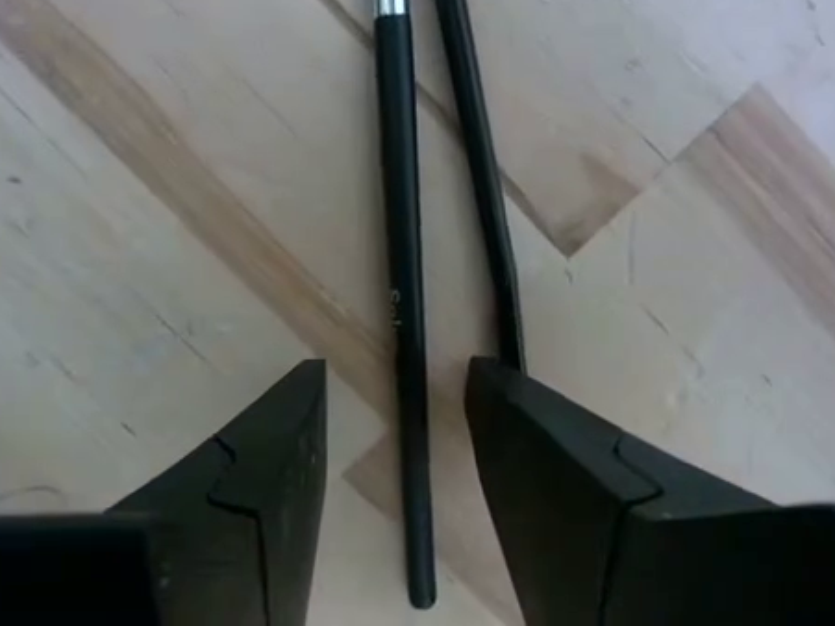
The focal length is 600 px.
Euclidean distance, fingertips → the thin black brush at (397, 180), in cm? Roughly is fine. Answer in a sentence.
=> Measured at the fingertips, my distance to the thin black brush at (397, 180) is 4 centimetres.
